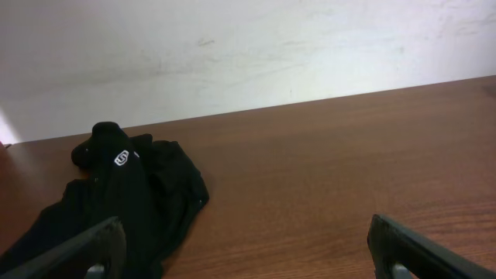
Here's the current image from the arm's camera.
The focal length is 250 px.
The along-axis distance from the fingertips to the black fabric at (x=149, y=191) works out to 19 centimeters.
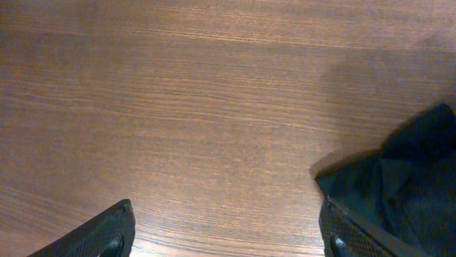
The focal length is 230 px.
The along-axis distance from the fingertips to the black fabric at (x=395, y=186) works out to 14 centimeters.
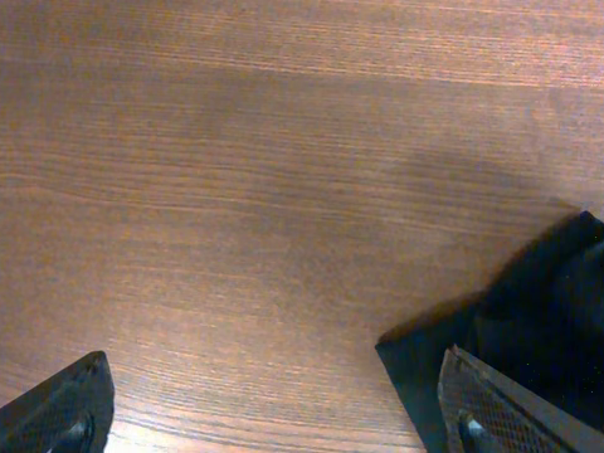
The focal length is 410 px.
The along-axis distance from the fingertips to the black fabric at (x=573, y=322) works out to 14 centimeters.
